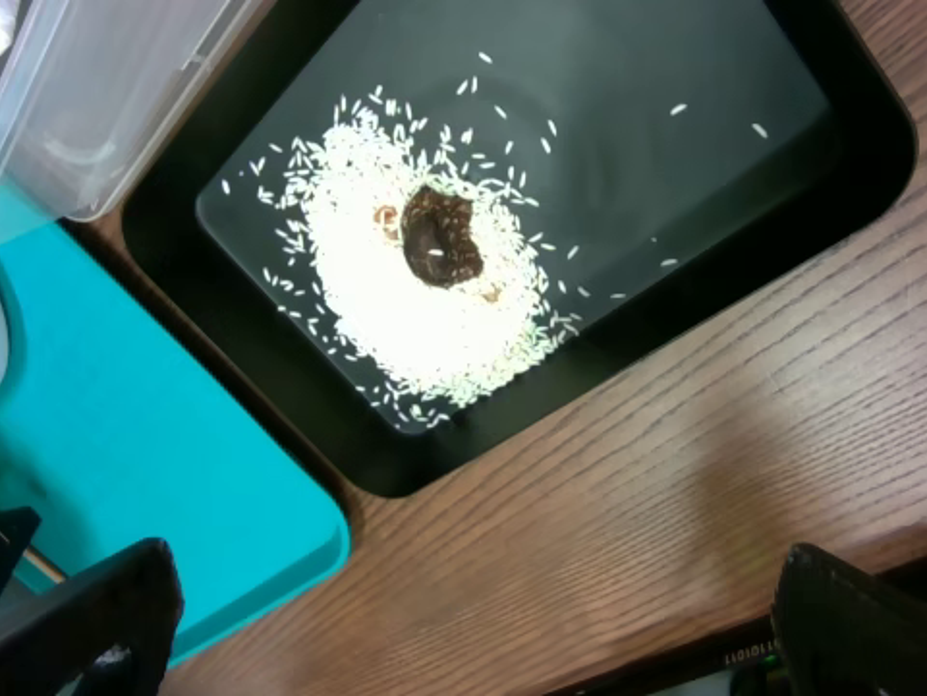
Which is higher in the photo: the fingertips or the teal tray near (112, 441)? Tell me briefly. In the photo, the teal tray near (112, 441) appears higher than the fingertips.
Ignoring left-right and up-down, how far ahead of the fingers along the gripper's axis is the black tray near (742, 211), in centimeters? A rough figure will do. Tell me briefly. The black tray near (742, 211) is 18 centimetres ahead.
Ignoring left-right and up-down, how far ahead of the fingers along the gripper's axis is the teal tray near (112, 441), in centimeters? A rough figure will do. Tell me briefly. The teal tray near (112, 441) is 27 centimetres ahead.
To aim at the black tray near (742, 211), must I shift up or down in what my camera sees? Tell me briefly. In the picture, up.
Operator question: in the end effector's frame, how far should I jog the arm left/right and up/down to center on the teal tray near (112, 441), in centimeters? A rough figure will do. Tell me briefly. Move the gripper 24 centimetres left and 15 centimetres down.
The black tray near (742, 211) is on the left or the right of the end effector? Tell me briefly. Right, no doubt.
